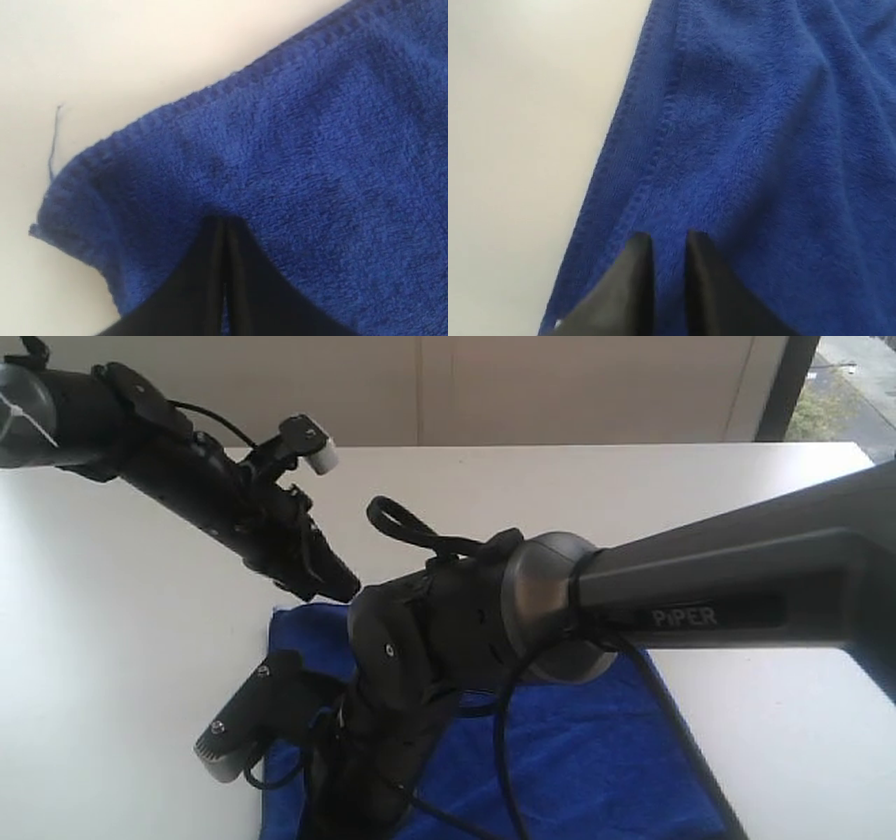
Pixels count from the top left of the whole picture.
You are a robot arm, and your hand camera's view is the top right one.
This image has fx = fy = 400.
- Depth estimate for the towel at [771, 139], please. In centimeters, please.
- ~19 cm
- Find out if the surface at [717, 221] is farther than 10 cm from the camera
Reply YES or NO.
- YES
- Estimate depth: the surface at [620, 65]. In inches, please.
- ~8 in
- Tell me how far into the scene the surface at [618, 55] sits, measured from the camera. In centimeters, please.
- ~21 cm
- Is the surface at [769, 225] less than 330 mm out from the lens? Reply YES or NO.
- YES
